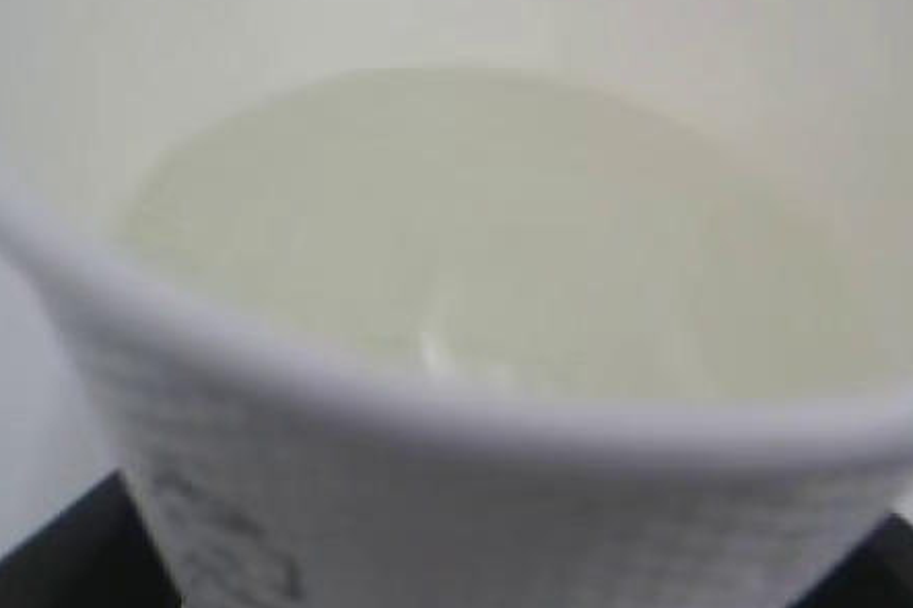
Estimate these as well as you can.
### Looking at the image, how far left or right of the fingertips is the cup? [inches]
1.4 in right

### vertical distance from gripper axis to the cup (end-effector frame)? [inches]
2.4 in up

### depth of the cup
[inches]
4.0 in

